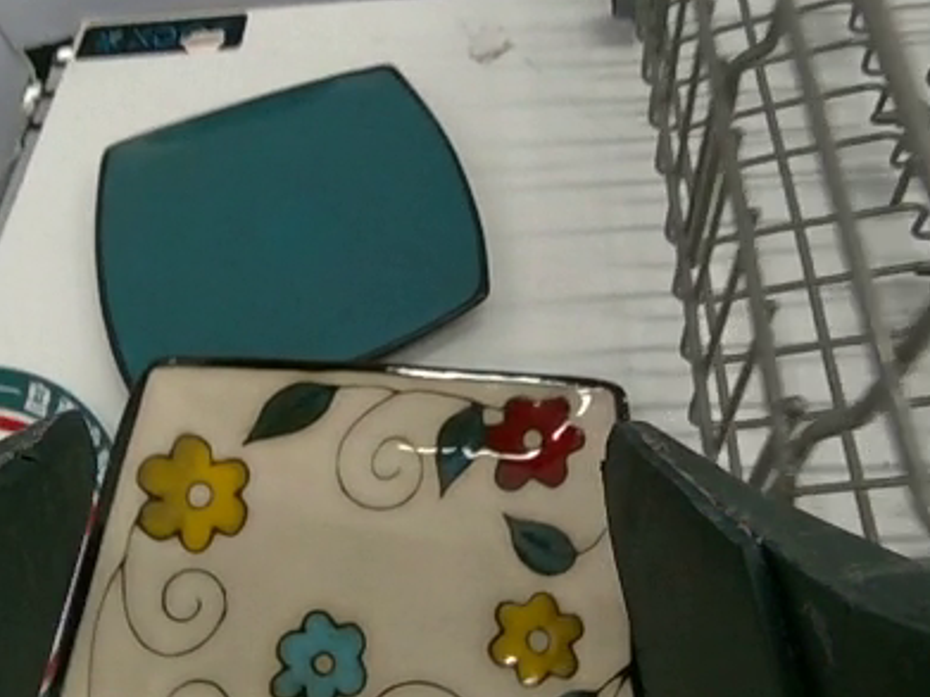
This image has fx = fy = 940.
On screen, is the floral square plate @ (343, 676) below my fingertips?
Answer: Yes.
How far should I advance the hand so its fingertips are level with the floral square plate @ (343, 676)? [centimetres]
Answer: The approach depth from the fingertips to the floral square plate @ (343, 676) is about 3.7 cm.
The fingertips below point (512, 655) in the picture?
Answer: No.
